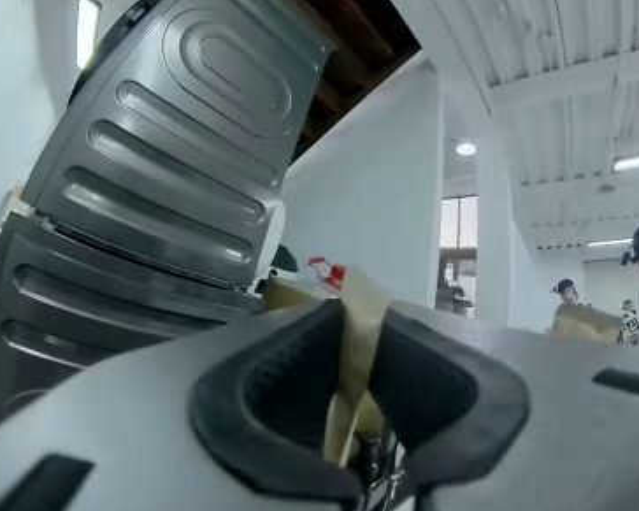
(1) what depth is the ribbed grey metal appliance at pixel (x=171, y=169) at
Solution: 46.0 cm, roughly.
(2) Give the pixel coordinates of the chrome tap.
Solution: I can't spot any chrome tap.
